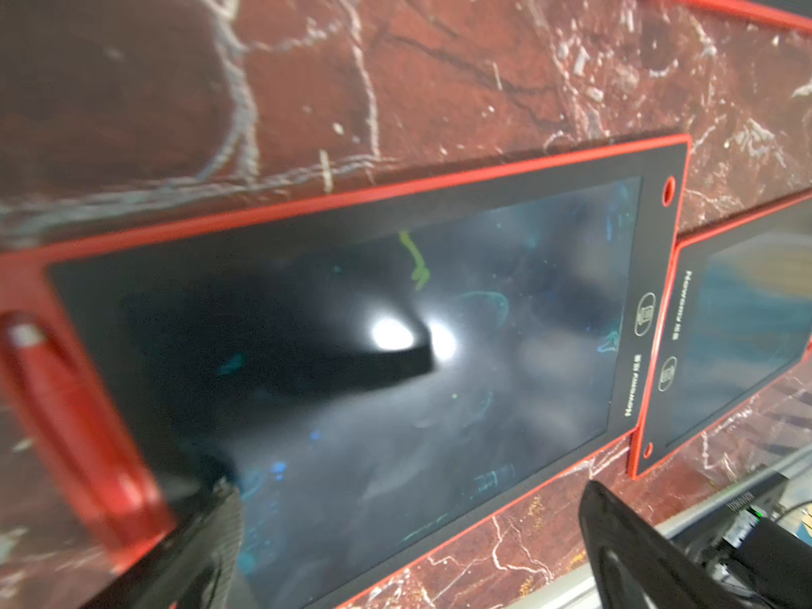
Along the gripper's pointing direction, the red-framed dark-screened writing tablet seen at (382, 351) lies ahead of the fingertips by 27 mm.
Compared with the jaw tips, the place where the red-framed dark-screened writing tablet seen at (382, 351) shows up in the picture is higher.
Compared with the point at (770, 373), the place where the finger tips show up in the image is lower.
